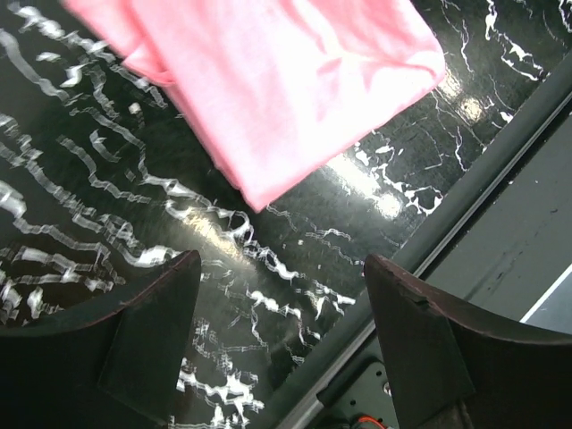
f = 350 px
**Question:** Tell me the along-axis distance from the gripper's tips to the pink cloth at pixel (279, 82).
**Answer:** 147 millimetres

**Question:** Sideways move to line up with the pink cloth at pixel (279, 82), please.
**Answer:** 5 millimetres to the left

